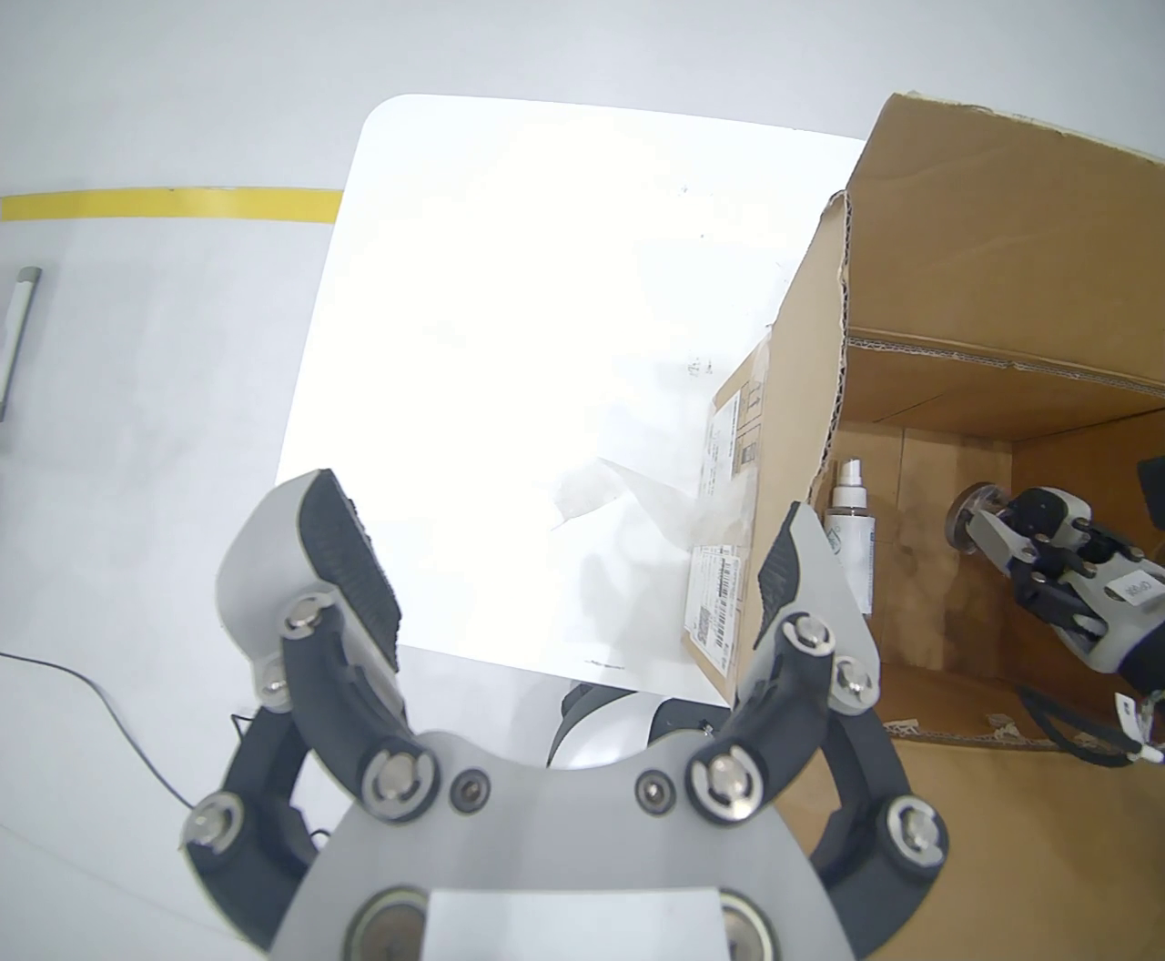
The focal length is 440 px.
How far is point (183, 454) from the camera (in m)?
1.09
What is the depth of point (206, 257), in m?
1.15
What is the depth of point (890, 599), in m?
0.39
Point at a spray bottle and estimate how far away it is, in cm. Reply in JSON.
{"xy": [853, 539], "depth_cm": 36.3}
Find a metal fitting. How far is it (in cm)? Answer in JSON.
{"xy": [965, 512], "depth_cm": 30.8}
